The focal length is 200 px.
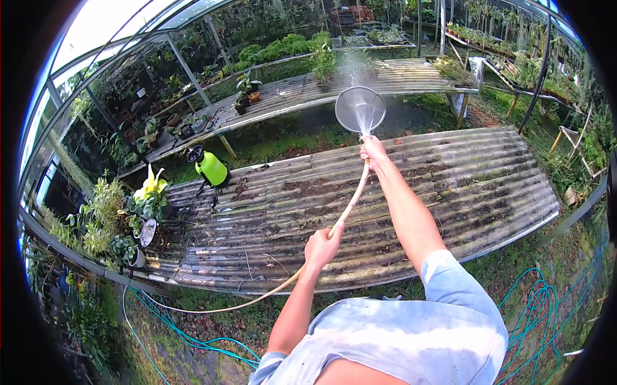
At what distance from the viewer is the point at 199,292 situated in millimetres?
1427

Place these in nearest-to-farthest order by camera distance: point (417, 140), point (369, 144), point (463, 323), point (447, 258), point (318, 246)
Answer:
point (463, 323)
point (447, 258)
point (318, 246)
point (369, 144)
point (417, 140)

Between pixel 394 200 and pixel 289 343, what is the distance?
0.419 meters

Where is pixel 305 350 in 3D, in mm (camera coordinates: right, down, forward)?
(-23, 244, 244)

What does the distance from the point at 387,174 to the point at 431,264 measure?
0.270m

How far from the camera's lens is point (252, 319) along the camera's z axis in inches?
51.28

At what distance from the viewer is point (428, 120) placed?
2.032m

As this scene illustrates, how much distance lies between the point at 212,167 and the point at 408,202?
1.281m

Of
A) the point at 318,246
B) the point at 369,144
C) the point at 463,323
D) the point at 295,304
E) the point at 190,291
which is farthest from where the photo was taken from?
the point at 190,291

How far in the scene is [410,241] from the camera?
1.275 feet

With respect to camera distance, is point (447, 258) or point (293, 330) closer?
point (447, 258)

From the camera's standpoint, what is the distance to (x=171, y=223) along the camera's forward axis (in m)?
1.314

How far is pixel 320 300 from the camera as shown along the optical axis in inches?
53.15

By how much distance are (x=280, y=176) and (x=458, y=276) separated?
126.5 cm

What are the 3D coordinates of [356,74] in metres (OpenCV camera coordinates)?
(0.350, -1.186, 1.618)

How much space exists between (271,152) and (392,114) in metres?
1.496

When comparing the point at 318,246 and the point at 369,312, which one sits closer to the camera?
the point at 369,312

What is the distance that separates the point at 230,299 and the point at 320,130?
200.7 cm

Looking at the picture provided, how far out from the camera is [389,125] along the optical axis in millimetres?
2021

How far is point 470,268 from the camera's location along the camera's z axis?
118.3cm

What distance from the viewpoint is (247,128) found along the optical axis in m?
2.546

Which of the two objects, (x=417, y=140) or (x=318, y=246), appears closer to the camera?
(x=318, y=246)

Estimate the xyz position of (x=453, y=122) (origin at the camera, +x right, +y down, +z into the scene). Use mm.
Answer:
(1685, -939, 1949)
